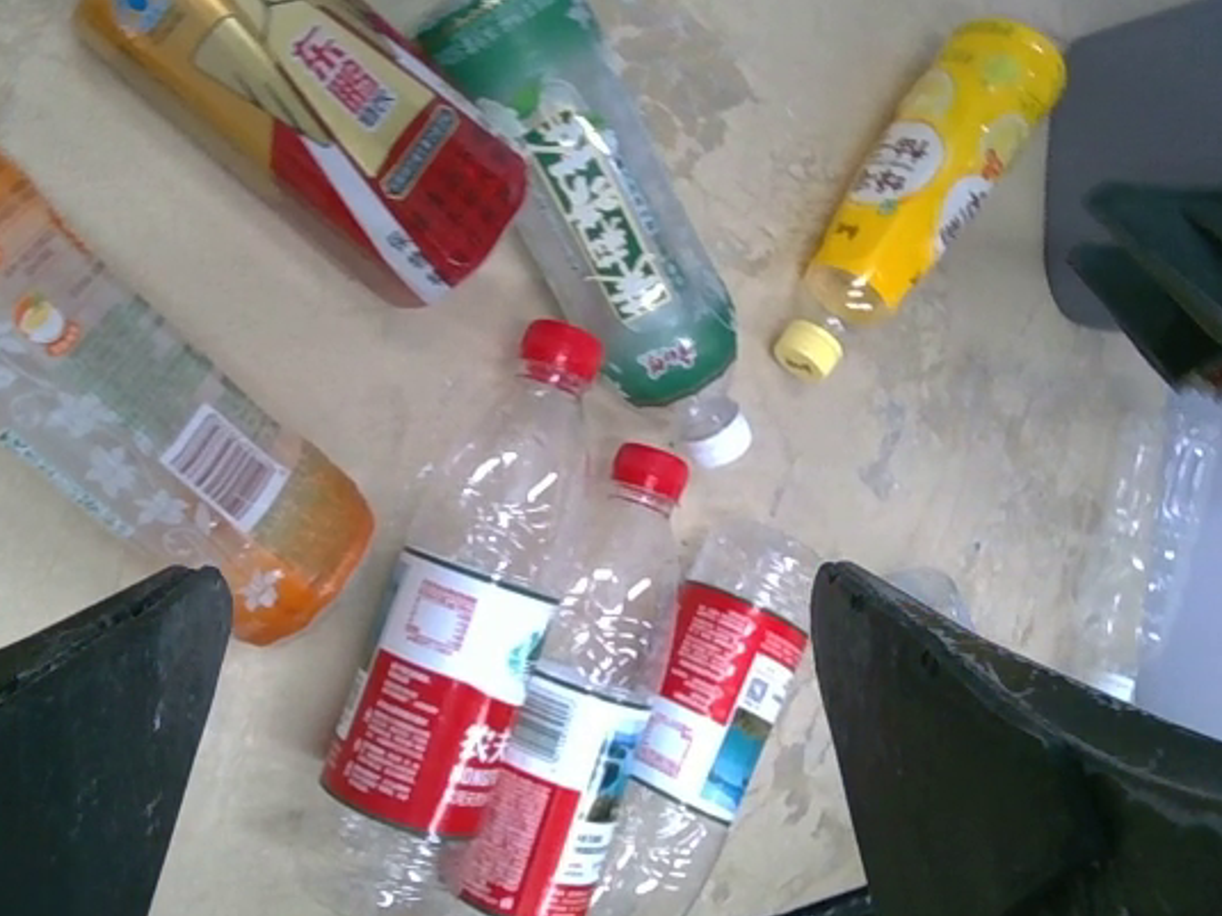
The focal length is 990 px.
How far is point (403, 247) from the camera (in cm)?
32.0
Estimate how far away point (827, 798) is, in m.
0.56
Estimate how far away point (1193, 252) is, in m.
0.38
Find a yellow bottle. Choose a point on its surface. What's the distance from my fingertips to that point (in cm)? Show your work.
Where the fingertips would meet: at (515, 581), depth ~ 14.8 cm
Yellow bottle: at (976, 101), depth ~ 49.4 cm
Ahead = object depth - fingertip depth = 49.4 - 14.8 = 34.6 cm
Right of the fingertips ~ 21.5 cm
Down from the fingertips ~ -18.5 cm
Distance = sqrt(ahead**2 + right**2 + down**2) = sqrt(34.6**2 + 21.5**2 + (-18.5)**2) = 44.7 cm
